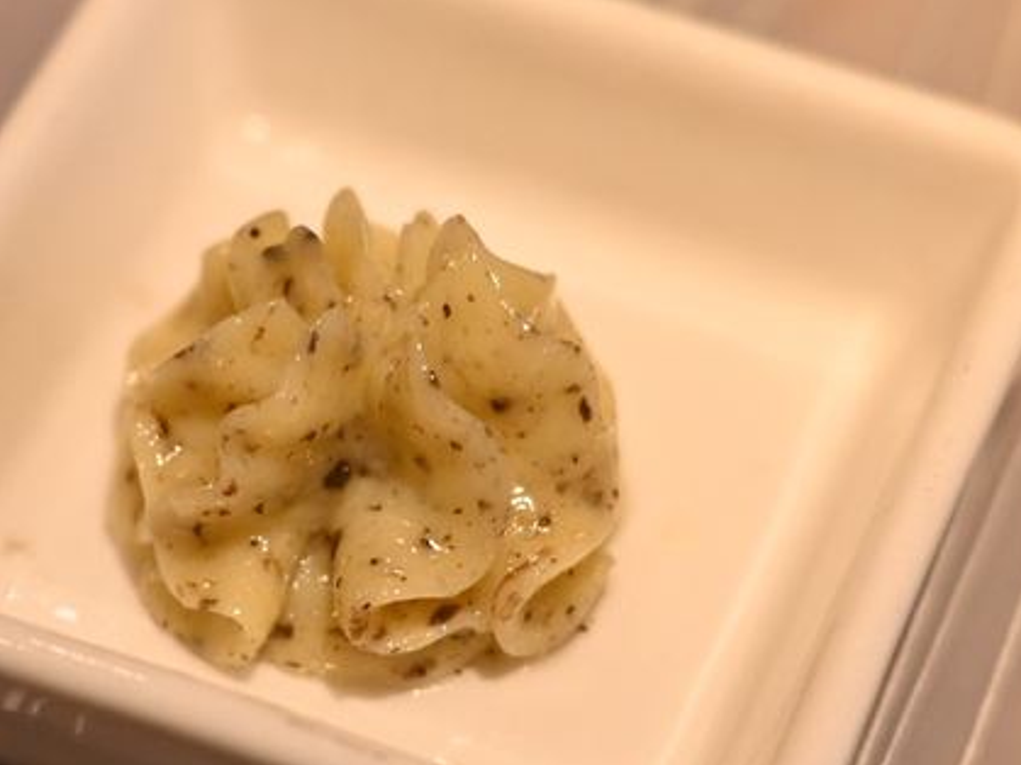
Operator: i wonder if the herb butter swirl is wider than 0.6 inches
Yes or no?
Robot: Yes.
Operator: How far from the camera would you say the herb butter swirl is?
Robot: 7.7 inches.
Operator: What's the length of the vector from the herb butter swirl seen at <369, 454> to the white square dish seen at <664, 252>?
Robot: 1.4 inches.
